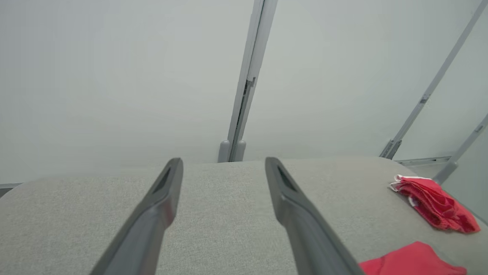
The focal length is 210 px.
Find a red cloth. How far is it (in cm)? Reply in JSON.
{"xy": [447, 216], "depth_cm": 42.1}
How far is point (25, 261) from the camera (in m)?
0.261
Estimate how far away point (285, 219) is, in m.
0.078
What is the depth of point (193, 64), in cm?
65.0
